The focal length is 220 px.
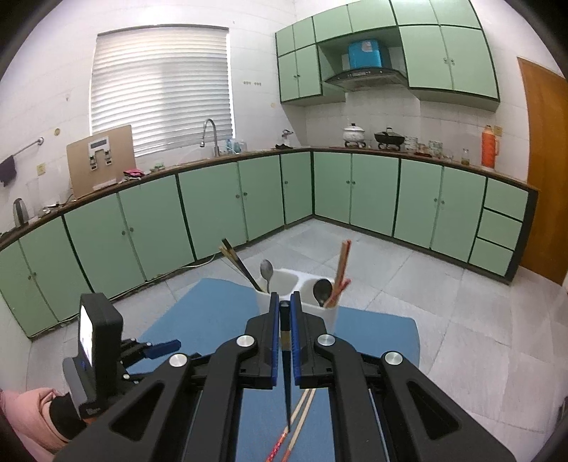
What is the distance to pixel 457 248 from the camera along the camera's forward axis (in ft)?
4.33

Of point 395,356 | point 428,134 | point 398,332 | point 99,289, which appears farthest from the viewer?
point 428,134

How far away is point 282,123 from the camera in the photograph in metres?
2.40

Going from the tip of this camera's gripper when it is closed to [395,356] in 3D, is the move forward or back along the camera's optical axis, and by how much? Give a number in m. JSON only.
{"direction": "back", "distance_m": 0.067}

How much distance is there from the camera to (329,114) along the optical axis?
2345 mm

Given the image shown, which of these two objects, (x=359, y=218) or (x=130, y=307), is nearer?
(x=130, y=307)

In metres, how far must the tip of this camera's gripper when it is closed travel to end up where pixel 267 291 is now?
0.27

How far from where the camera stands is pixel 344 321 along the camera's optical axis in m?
0.44

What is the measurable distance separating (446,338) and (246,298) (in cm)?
104.9

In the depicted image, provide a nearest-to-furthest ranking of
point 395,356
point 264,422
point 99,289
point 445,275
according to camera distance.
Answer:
point 395,356, point 264,422, point 99,289, point 445,275

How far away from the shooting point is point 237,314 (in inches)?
18.89

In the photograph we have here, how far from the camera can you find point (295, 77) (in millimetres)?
1951

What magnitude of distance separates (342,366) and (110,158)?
5.734 feet

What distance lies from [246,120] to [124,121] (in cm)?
128.5

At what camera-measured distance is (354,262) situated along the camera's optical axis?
1569 mm

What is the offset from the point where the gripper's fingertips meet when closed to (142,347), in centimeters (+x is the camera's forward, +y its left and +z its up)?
(8.6, 18.4, -9.9)

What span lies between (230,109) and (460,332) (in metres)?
2.65

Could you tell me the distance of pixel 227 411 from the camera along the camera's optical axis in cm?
4.4

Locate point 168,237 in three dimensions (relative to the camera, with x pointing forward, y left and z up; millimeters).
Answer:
(1411, 828, 34)

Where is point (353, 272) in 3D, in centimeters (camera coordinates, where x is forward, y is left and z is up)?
(145.8, -48.0, -20.9)

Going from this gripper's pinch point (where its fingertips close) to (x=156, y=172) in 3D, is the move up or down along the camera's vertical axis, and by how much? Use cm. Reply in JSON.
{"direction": "up", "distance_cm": 50.1}

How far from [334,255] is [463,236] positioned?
1077mm

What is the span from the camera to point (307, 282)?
1.254 feet

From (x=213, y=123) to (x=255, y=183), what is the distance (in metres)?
0.70

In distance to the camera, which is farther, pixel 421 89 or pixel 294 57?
pixel 294 57

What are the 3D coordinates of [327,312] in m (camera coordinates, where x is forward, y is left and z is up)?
(0.321, -0.067, -0.109)

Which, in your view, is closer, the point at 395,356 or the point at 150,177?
the point at 395,356
